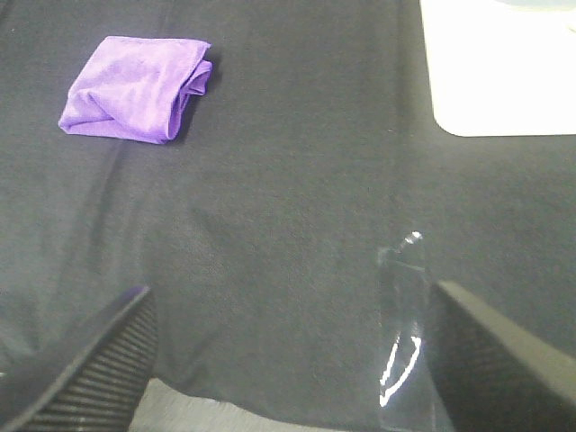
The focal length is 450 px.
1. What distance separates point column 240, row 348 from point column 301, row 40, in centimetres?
39.9 centimetres
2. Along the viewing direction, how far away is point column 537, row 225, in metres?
0.449 metres
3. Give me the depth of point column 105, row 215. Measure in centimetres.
51.3 centimetres
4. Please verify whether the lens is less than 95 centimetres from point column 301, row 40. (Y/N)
Y
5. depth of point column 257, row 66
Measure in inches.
23.2 inches
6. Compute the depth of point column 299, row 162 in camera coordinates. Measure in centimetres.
51.5 centimetres
